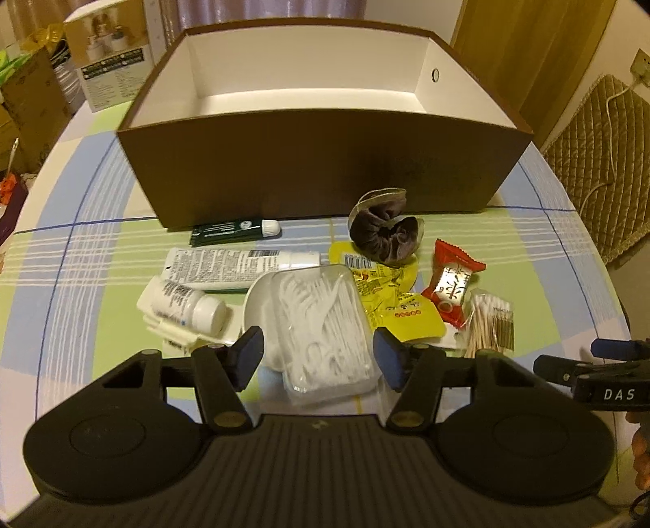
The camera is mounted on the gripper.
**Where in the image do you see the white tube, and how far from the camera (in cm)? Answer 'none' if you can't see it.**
(240, 264), 23.1 centimetres

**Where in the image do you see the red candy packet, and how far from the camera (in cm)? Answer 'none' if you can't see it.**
(451, 282), 22.5 centimetres

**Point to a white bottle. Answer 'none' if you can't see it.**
(187, 305)

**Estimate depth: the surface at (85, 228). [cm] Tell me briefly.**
The distance between the lens and the surface at (85, 228) is 25.6 centimetres.

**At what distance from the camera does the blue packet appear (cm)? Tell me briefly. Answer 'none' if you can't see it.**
none

